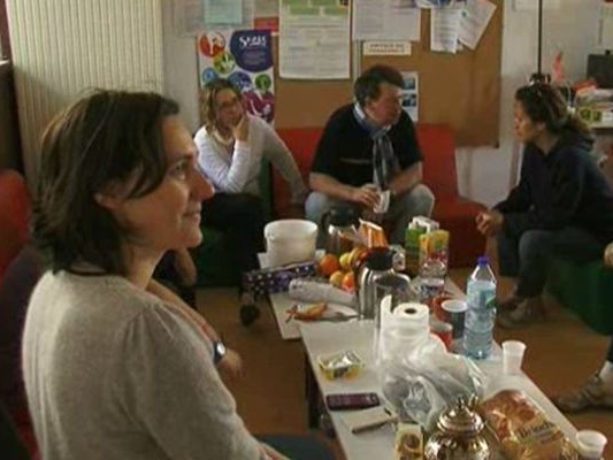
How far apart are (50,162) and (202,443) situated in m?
0.41

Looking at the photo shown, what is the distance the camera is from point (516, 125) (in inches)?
130

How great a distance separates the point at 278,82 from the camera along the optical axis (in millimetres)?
4229

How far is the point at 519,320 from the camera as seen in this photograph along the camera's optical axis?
3337 mm

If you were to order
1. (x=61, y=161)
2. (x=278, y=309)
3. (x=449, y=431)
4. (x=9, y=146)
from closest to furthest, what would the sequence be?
(x=61, y=161) < (x=449, y=431) < (x=278, y=309) < (x=9, y=146)

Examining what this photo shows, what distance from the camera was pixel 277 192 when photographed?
405 cm

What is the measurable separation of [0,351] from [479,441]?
113 cm

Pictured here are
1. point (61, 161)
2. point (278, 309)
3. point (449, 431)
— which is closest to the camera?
point (61, 161)

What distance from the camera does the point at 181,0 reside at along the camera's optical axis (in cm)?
410

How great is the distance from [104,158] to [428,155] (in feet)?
10.9

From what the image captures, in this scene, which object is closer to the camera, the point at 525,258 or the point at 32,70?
the point at 525,258

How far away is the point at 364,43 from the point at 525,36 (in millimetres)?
914

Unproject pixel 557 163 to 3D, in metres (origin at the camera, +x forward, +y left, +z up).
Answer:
(3.17, -1.02, 0.27)

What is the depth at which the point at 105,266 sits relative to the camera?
1.00m

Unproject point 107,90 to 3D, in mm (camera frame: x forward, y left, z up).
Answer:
(1042, 268, 188)

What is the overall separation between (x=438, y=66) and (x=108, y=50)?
1781 millimetres

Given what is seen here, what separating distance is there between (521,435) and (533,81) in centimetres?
284

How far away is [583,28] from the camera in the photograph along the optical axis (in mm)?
4369

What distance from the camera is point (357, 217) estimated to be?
3.26 metres

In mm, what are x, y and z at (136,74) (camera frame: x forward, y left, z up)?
(4064, 895, 819)

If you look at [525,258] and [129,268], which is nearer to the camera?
[129,268]

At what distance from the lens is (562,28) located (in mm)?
4356

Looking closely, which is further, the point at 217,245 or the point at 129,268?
the point at 217,245
